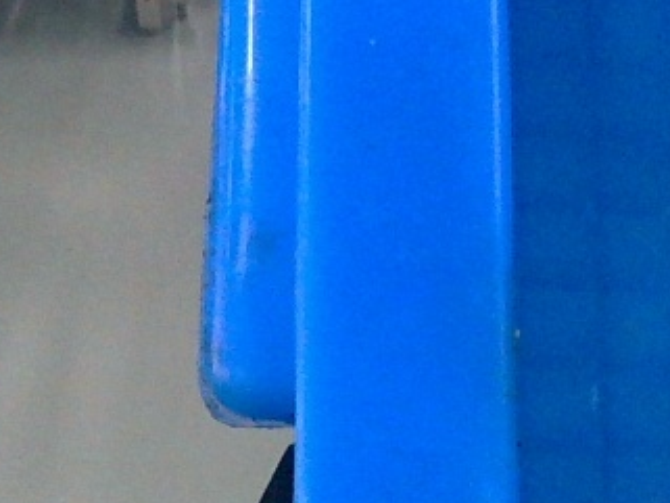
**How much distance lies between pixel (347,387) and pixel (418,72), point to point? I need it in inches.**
1.0in or so.

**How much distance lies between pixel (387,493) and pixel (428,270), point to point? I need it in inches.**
0.7in or so.

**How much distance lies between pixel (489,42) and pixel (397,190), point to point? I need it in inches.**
0.6in or so.

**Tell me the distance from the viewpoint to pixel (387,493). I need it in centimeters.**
About 6.2cm from the camera.

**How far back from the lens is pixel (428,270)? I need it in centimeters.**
Its depth is about 6.5cm.

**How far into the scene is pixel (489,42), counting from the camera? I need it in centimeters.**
It's 6.8cm away.

